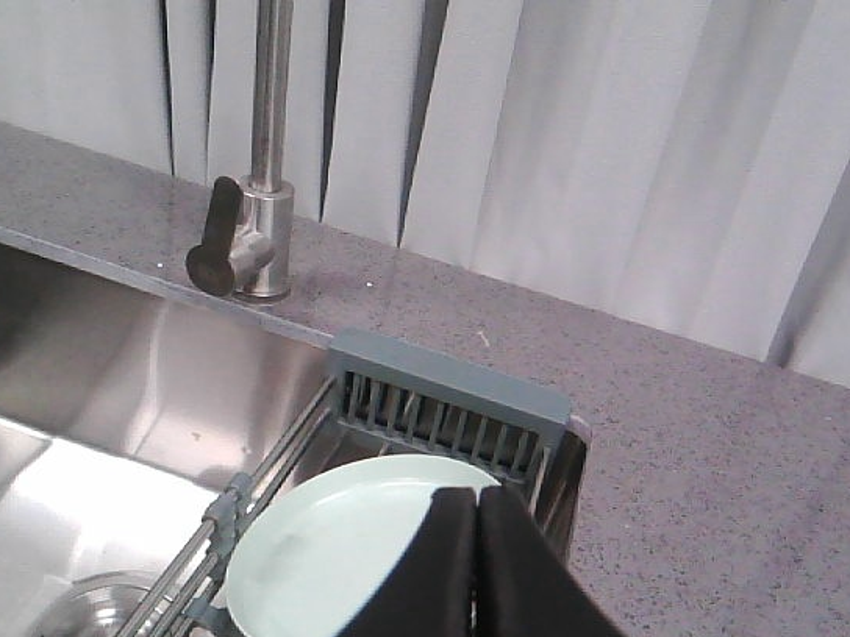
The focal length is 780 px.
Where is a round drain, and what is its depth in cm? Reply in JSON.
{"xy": [80, 623], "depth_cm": 58.1}
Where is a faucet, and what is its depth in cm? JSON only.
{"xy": [239, 256], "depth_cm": 56.0}
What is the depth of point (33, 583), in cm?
59.6
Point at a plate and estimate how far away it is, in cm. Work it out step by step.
Pixel: (319, 553)
Edges: (241, 629), (423, 456)
Size in pixels = √((423 − 241)² + (629 − 456)²) = 251 px
True size ≈ 16.5 cm
Depth = focal length × true size ÷ size in pixels = 780 × 16.5 ÷ 251 = 51.3 cm
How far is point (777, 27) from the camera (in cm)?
57.3
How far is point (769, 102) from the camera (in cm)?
60.5
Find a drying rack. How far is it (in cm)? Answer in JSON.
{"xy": [399, 397], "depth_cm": 59.7}
